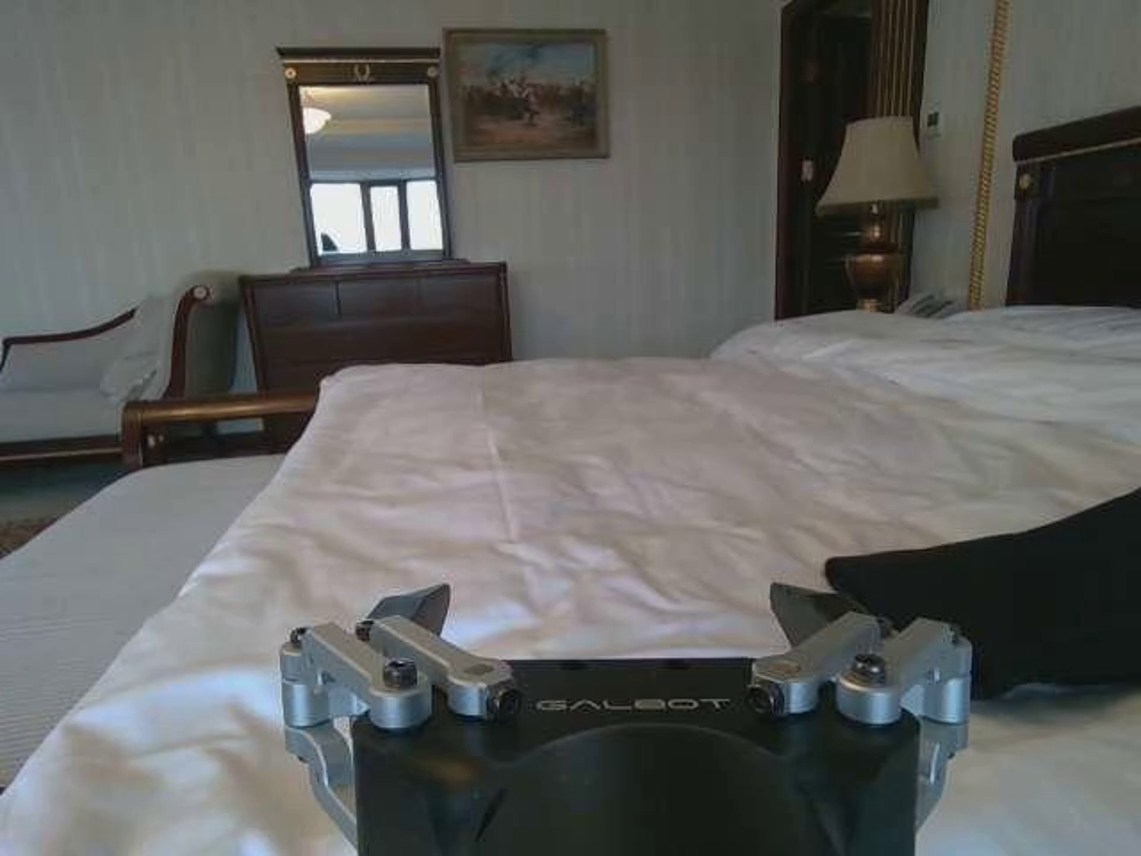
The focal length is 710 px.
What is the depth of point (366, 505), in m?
0.75
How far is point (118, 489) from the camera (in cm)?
144.3
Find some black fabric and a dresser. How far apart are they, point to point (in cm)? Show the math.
Black fabric: at (1027, 632), depth ~ 42.4 cm
Dresser: at (318, 320), depth ~ 309.5 cm
Offset in the image plane ~ 154.1 cm
Depth offset = 309.5 - 42.4 = 267.1 cm
Straight-line distance = sqrt(offset in the image plane**2 + depth offset**2) = sqrt(154.1**2 + 267.1**2) = 308.4 cm
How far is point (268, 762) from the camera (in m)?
0.38
